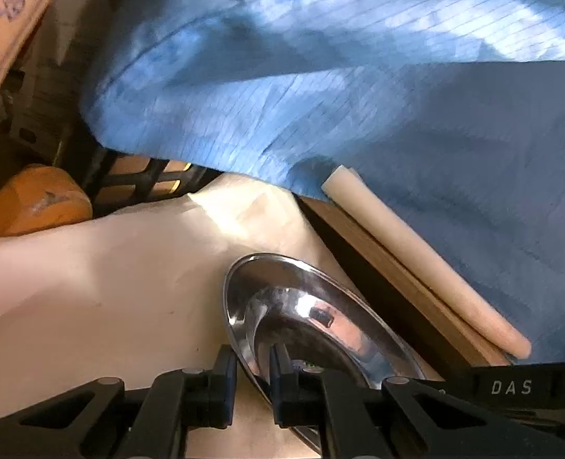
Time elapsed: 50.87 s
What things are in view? A metal dish, a pale rod, a strip of wood, blue sheeting, an orange object, a black crate and a dark gripper are in view.
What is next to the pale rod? A strip of brown wood runs alongside the pale rod.
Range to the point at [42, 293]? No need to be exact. around 10cm
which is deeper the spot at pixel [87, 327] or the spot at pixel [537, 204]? the spot at pixel [537, 204]
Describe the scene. A shiny metal dish is tilted up near the dark gripper, against a pale, cream-coloured surface. A pale wooden rod and a strip of wood lie at a slant to the right, with blue sheeting above them. An orange object and part of a black crate are on the left.
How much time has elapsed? 50.87 s
